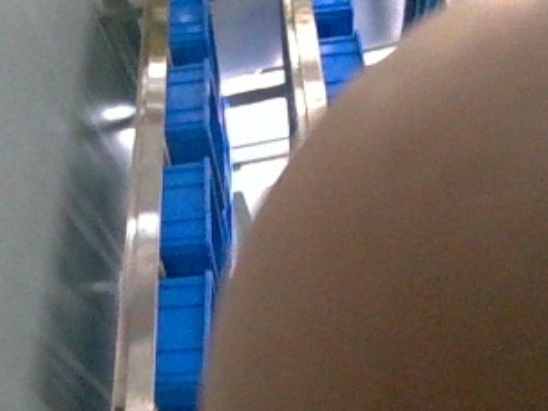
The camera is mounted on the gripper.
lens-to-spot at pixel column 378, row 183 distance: 0.07 metres.
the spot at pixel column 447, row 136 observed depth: 0.07 metres.
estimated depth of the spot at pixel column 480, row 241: 0.06 metres.
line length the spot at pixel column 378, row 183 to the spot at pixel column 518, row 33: 0.02 metres.
